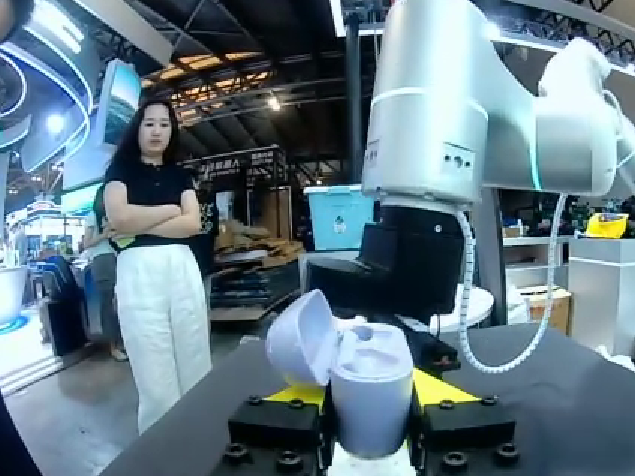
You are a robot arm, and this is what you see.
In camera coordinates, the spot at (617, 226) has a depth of 1.278 m.
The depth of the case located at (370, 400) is 0.079 m.
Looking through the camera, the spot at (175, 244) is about 1.055 m away.
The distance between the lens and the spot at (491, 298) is 0.928 m.
